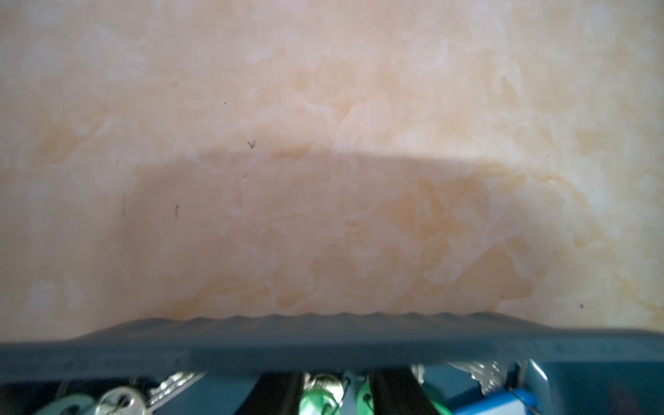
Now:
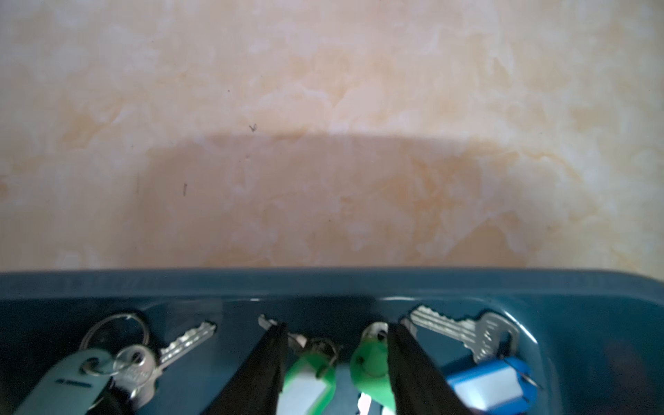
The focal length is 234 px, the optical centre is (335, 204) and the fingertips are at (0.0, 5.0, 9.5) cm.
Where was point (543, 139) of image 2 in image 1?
[550, 161]
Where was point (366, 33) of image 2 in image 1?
[372, 45]
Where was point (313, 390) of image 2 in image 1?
out of view
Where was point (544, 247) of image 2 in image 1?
[550, 273]
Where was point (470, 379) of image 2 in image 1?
[478, 412]
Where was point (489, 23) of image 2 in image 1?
[497, 39]
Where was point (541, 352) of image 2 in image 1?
[550, 384]
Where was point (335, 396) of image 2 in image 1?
out of view
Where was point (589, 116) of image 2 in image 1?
[594, 139]
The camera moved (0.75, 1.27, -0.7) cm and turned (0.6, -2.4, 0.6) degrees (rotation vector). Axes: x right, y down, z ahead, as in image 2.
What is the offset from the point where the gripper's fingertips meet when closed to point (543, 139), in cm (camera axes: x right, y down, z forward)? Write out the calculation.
In image 1: (550, 161)
Lens distortion: small
With the camera's turn undone = (550, 161) rotated by (-0.6, 2.4, -0.6) degrees = (568, 159)
Disparity in x = 568 - 543 = 25 px
Pixels from centre = 568 - 335 = 233 px
Depth = (focal length * move right - pixels from centre * move ahead) / disparity = (234 * 0.75 - 233 * (-0.7)) / 25 = (175.5 - (-163.1)) / 25 = 338.6 / 25 = 13.5 cm
Right of the camera ≈ 12.1 cm
Down from the camera ≈ -3.6 cm
From the fingertips = (right, down, depth) - fingertips = (12.1, -3.6, 13.5) - (0.0, 5.0, 9.5) = (12.1, -8.6, 4.0) cm
If I closed now, would that point be between the fingertips? no
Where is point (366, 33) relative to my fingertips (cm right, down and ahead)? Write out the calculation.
In image 1: (372, 45)
Lens distortion: small
With the camera's turn undone = (372, 45) rotated by (-0.6, 2.4, -0.6) degrees = (380, 47)
Disparity in x = 380 - 366 = 14 px
Pixels from centre = 380 - 335 = 45 px
Depth = (focal length * move right - pixels from centre * move ahead) / disparity = (234 * 0.75 - 45 * (-0.7)) / 14 = (175.5 - (-31.5)) / 14 = 207 / 14 = 14.8 cm
Right of the camera ≈ 2.0 cm
Down from the camera ≈ -10.2 cm
From the fingertips = (right, down, depth) - fingertips = (2.0, -10.2, 14.8) - (0.0, 5.0, 9.5) = (2.0, -15.2, 5.3) cm
If I closed now, would that point be between the fingertips? no
